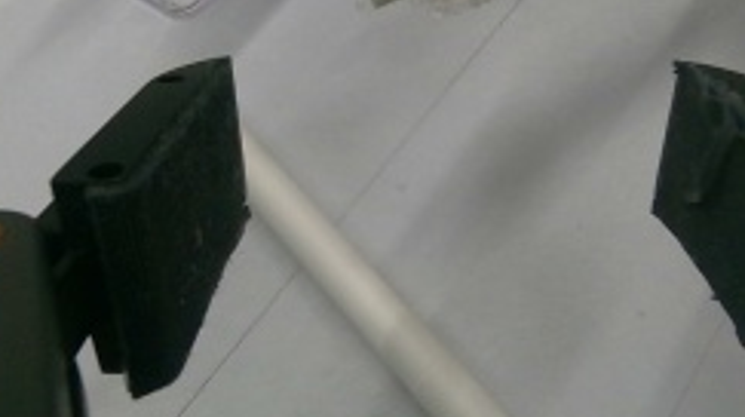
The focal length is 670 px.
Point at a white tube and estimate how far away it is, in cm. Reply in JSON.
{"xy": [372, 314], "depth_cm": 15.5}
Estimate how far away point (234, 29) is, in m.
0.22
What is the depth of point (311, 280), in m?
0.17
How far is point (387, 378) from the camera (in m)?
0.16
